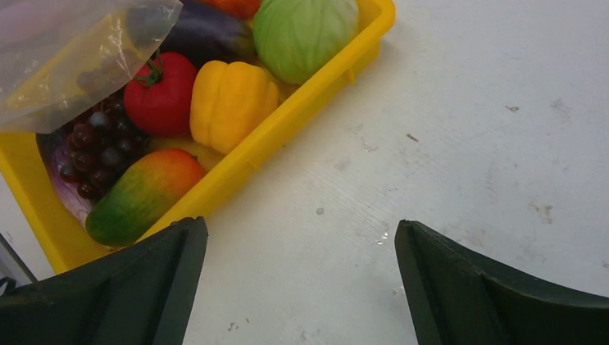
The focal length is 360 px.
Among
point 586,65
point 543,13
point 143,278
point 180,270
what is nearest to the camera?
point 143,278

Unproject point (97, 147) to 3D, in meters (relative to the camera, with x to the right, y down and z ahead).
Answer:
(-0.196, -0.023, 0.335)

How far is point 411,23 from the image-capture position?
0.370 meters

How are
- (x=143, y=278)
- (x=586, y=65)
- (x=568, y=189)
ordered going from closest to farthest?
(x=143, y=278), (x=568, y=189), (x=586, y=65)

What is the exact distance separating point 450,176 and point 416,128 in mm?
55

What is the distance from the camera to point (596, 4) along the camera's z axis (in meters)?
0.333

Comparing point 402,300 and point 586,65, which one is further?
point 586,65

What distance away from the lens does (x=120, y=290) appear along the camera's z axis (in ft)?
0.265

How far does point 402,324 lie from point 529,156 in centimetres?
18.0

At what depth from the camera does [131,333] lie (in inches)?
3.39

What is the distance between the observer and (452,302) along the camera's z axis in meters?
0.093

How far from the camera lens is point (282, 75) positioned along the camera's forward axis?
32.6 cm

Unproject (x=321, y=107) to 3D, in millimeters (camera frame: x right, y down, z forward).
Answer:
(17, -64, 357)

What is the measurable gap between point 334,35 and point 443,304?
252mm

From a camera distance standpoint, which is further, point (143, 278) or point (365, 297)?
point (365, 297)

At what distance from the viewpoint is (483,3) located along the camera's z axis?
35.9 cm

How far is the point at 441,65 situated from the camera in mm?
349

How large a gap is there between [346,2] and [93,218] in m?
0.297

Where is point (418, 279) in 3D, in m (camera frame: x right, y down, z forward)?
(0.039, 0.036, 0.120)

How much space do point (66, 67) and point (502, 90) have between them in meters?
0.357

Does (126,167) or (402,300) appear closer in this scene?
(402,300)

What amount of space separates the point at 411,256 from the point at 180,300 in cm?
8.3

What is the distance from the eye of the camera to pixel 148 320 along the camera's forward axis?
0.314 feet
